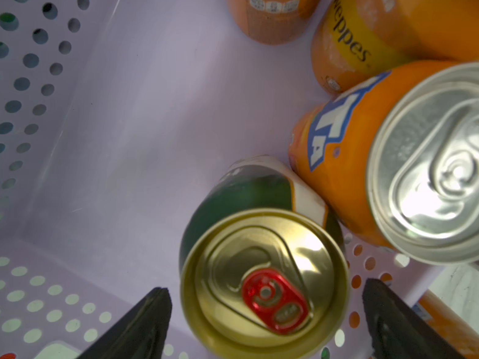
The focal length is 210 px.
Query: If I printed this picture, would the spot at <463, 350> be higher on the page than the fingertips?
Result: No.
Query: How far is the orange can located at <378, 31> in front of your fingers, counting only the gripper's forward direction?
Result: Still 40mm.
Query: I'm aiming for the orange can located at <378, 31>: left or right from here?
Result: Right.
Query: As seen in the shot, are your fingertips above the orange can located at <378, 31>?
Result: No.
